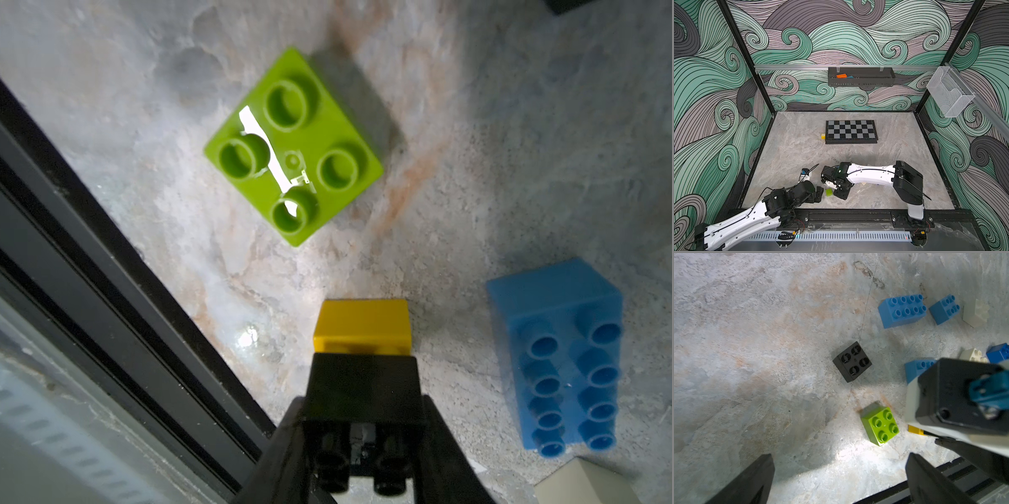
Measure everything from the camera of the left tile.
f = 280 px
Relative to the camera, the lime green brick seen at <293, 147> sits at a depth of 2.5 in.
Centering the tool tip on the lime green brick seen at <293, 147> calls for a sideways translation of 0.6 in to the left.
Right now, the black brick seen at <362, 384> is 0.9 in from the gripper tips.
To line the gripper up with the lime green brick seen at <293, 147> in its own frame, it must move 3.1 in up.
